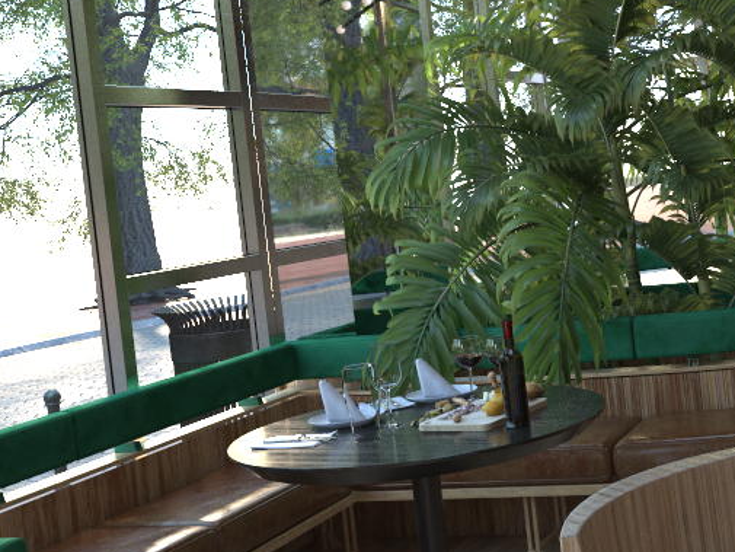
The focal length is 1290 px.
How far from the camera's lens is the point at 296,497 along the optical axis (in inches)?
181

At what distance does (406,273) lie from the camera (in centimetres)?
609

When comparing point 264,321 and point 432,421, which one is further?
point 264,321

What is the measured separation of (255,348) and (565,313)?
1.53 m

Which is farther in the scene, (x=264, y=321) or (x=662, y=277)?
(x=662, y=277)

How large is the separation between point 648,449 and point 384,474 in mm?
1450

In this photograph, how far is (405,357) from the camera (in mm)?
5183

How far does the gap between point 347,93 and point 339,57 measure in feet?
0.53

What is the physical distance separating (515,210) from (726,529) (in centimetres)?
369

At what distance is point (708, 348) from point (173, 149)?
225 cm

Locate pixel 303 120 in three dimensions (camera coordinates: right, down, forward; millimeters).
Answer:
(-269, -668, 5610)

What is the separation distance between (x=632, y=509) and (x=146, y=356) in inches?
156

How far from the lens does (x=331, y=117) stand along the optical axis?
5.55m

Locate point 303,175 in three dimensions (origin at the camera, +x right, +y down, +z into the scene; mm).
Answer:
(-269, -433, 5637)

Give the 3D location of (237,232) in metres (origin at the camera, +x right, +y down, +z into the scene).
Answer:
(-0.54, -0.19, 5.67)

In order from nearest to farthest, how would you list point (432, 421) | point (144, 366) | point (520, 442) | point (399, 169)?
point (520, 442) < point (432, 421) < point (144, 366) < point (399, 169)

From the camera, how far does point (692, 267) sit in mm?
5393

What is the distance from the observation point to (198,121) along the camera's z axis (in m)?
5.47

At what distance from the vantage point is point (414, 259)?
530 cm

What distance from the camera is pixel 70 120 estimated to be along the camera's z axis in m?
4.78

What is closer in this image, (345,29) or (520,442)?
(520,442)

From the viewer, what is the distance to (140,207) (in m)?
5.10

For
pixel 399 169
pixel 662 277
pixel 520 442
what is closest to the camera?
pixel 520 442
